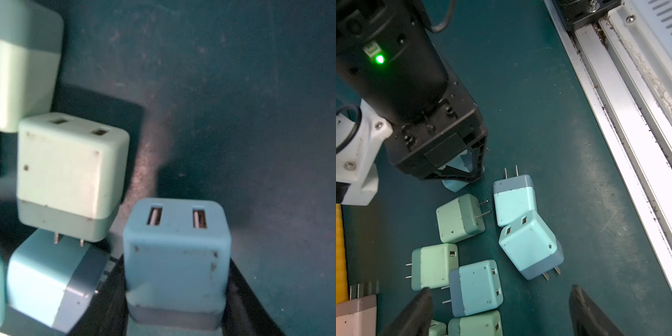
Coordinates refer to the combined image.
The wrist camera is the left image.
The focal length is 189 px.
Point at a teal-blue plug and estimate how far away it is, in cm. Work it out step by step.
Location: (177, 256)
Opposite edges: (124, 266), (229, 266)
Apparent size = 229 − 124 = 105 px
True size ≈ 3.9 cm
Depth = focal length × true size ÷ apparent size = 189 × 3.9 ÷ 105 = 7.0 cm
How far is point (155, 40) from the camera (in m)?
0.082
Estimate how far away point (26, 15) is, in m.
0.064
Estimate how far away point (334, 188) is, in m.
0.097
